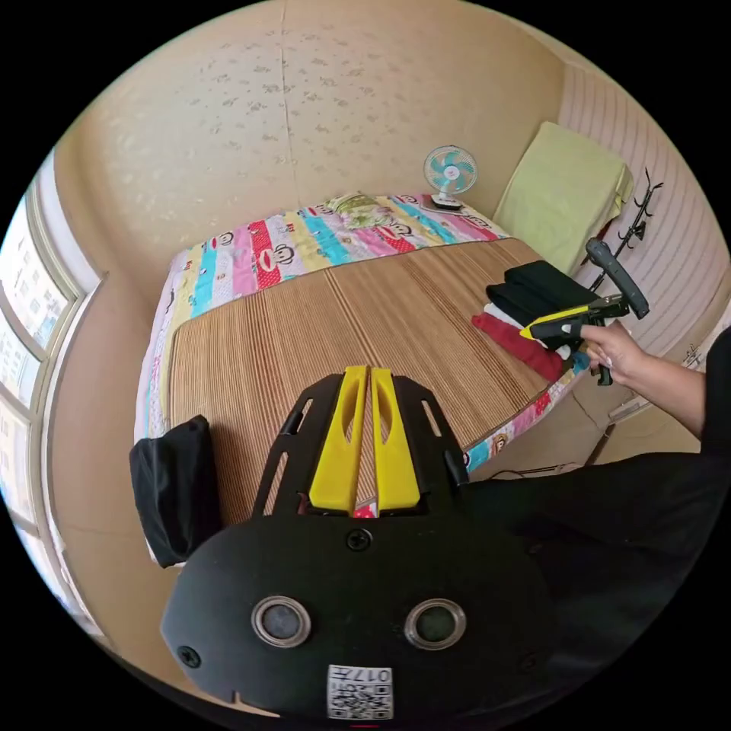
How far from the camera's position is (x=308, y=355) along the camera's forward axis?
62.0 centimetres

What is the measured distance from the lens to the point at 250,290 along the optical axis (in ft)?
2.463

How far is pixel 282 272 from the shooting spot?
801 millimetres

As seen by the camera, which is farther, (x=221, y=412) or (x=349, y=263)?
(x=349, y=263)

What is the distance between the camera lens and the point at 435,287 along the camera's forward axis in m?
0.773

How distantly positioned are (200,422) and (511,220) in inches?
107.12

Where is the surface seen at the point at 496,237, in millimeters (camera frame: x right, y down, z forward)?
(789, -845, 1031)

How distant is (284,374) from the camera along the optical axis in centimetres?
59.0

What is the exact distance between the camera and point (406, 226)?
40.51 inches

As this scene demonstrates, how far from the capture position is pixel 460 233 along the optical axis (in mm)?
1019

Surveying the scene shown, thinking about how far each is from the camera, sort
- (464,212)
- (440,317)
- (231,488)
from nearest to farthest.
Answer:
1. (231,488)
2. (440,317)
3. (464,212)

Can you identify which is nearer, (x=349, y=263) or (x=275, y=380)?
(x=275, y=380)

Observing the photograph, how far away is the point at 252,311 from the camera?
2.297 feet

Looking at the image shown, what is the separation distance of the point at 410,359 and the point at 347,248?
25.38 inches

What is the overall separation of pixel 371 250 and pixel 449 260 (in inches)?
14.26

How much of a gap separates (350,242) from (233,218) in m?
0.853

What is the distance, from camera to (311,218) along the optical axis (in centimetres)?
105.0

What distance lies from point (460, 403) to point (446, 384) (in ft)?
0.211

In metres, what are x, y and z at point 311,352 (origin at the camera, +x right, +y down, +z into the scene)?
(-0.175, -0.060, 0.624)

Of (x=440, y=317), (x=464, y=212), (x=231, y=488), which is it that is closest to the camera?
(x=231, y=488)

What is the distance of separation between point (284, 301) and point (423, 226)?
91.0 cm

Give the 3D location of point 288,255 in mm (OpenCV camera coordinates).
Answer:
(-379, -543, 858)

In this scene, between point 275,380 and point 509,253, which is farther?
point 509,253
